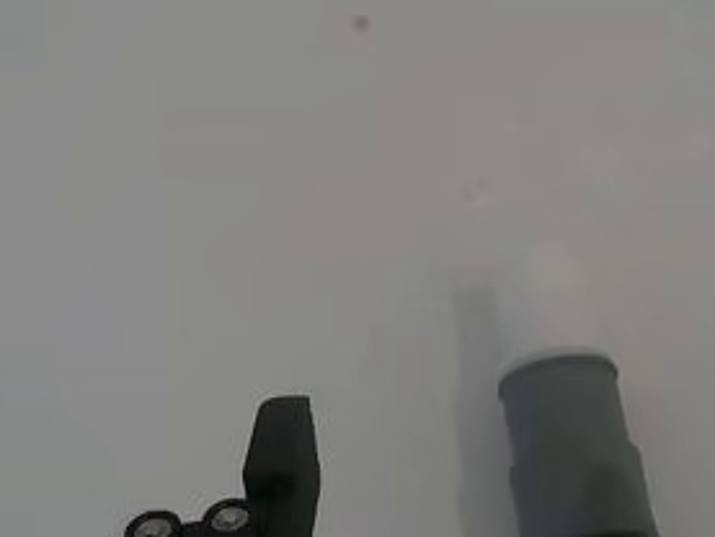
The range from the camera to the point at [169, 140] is 27.2 cm.
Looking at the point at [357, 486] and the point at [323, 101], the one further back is the point at [323, 101].
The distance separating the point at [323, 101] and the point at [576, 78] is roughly 7.0 cm.
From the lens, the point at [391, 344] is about 24.0 cm away.
